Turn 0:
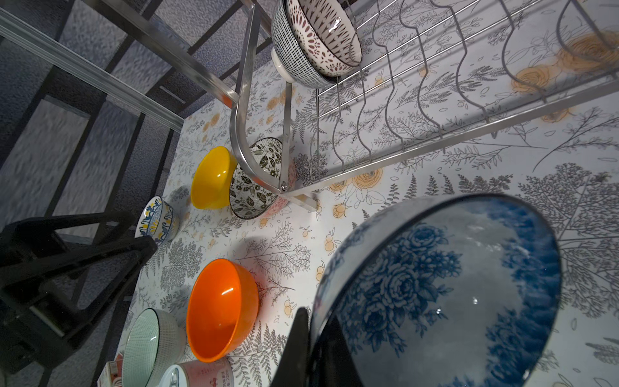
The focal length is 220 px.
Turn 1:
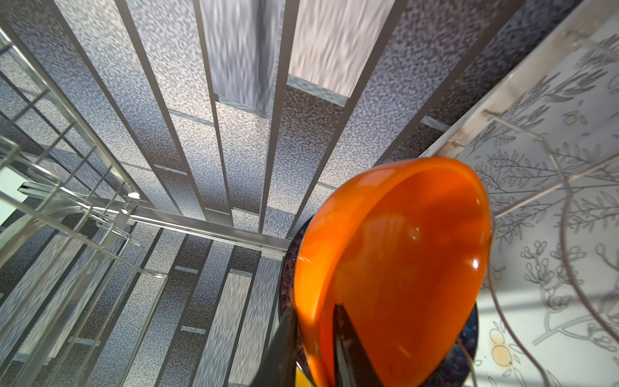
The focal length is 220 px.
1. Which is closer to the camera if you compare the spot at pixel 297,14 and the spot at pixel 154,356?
the spot at pixel 297,14
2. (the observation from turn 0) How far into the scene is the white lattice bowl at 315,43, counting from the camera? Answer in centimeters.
23.3 cm
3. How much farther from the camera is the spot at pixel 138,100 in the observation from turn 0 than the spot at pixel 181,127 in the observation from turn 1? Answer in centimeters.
26.4 cm
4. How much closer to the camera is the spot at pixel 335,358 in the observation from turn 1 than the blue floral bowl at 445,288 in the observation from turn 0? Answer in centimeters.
4.4 cm
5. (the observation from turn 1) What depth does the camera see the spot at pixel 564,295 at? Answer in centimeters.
12.0 cm
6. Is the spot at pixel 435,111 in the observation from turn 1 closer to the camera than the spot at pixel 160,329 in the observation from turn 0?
yep
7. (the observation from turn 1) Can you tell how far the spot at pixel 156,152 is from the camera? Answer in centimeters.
45.0 cm
